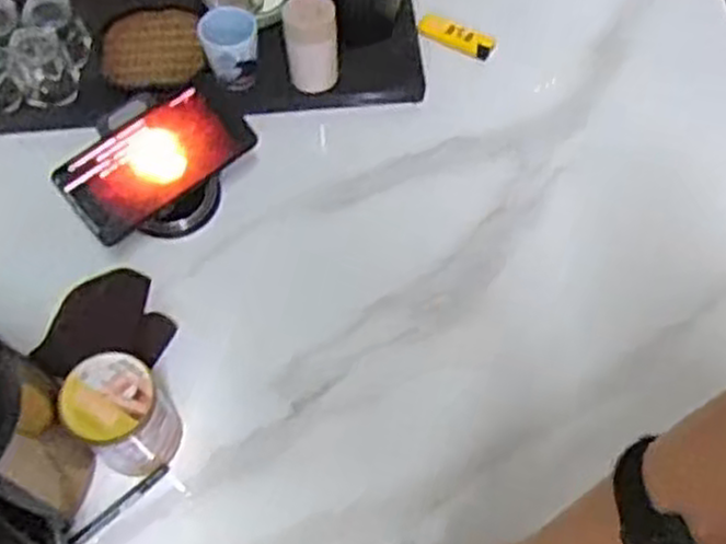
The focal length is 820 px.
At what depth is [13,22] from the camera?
801mm

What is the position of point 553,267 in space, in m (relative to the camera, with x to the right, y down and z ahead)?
(0.173, -0.004, 0.744)

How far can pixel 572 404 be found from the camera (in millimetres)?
709

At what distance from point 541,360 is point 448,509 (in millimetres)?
153

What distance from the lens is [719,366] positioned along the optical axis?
0.714 metres

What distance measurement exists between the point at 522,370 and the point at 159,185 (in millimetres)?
352

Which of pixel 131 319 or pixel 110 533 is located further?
pixel 131 319

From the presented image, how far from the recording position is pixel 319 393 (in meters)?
0.691

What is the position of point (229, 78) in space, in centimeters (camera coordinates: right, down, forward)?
(-12.9, -18.8, 80.2)

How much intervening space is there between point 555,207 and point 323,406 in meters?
0.292

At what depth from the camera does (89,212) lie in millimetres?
688

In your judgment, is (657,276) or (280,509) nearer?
(280,509)

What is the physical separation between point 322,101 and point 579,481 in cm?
43.3

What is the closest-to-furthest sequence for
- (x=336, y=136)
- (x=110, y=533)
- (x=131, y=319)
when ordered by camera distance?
(x=110, y=533) → (x=131, y=319) → (x=336, y=136)

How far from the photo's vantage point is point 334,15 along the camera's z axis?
78.1cm

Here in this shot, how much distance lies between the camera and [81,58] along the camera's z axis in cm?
84.1

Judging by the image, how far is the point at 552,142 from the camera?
2.661ft

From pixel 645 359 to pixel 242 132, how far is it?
0.413 meters

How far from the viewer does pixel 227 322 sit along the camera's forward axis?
2.555 feet

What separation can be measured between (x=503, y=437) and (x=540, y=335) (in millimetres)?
96

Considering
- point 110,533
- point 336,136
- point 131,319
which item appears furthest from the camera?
point 336,136

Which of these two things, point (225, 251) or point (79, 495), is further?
point (225, 251)

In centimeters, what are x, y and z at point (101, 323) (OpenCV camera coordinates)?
(-23.0, 4.5, 72.6)
